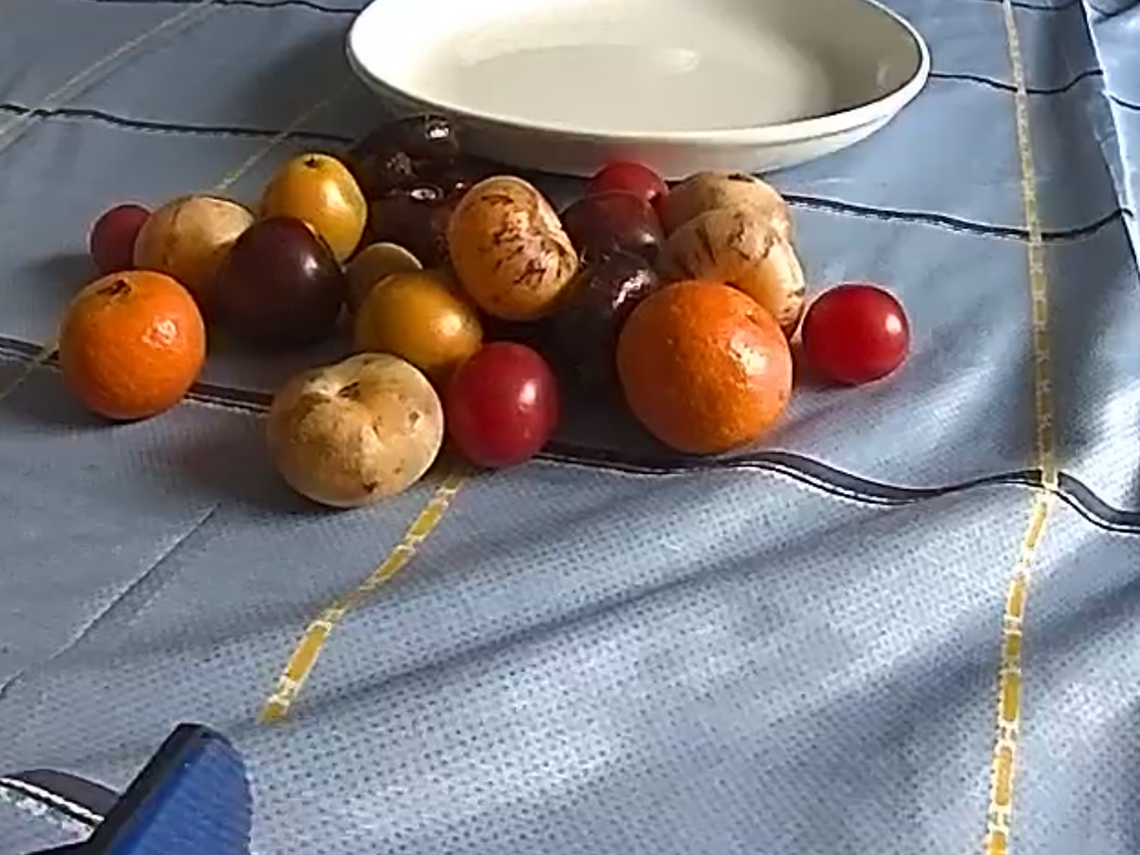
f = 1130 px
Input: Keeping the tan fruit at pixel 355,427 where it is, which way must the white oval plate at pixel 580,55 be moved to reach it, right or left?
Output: left
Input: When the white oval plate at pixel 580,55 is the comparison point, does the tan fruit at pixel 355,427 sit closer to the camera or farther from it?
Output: closer
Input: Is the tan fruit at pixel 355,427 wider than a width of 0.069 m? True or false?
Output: false
